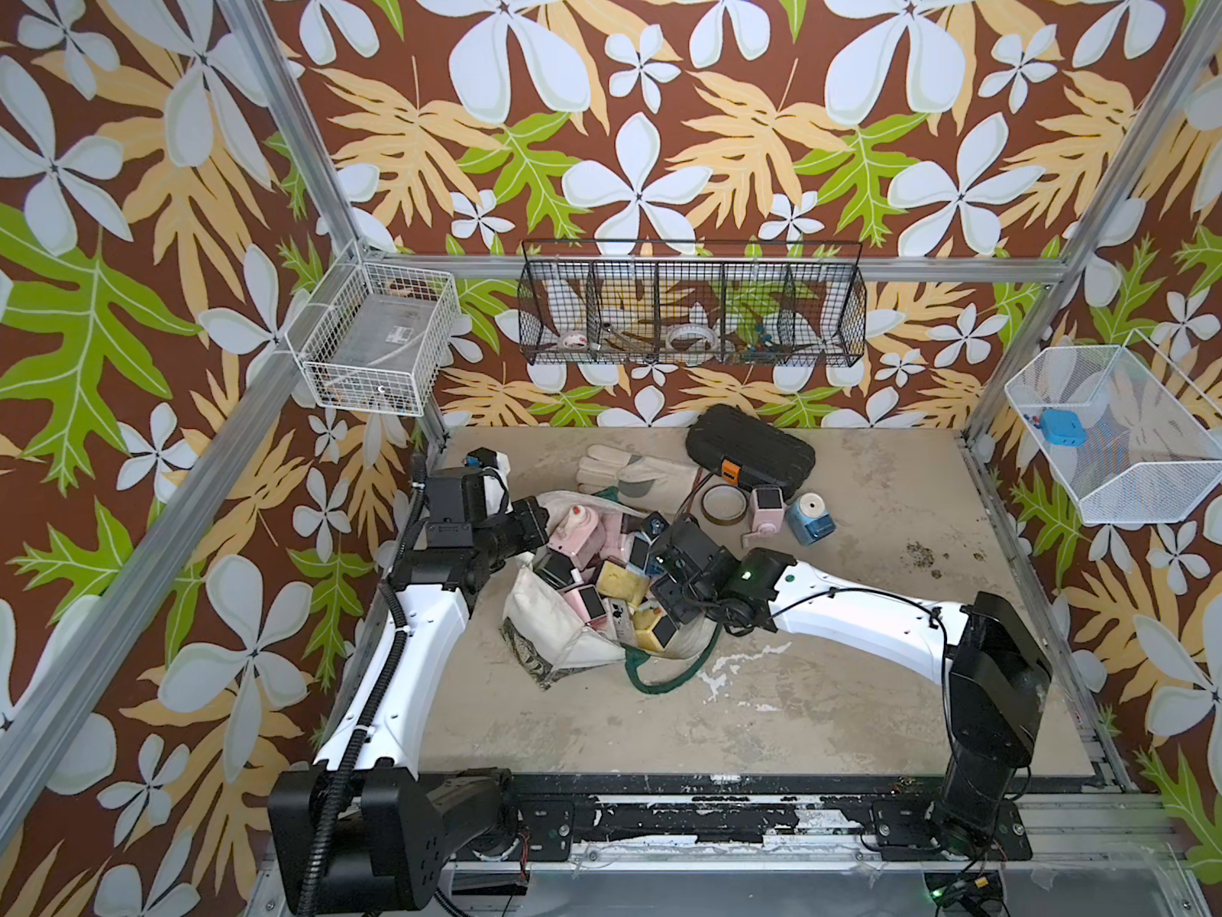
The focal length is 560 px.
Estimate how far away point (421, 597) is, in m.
0.536
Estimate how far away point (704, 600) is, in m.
0.655
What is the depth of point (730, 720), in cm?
85.5
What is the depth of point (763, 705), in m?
0.868
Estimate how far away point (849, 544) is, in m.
1.054
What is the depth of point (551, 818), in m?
0.770
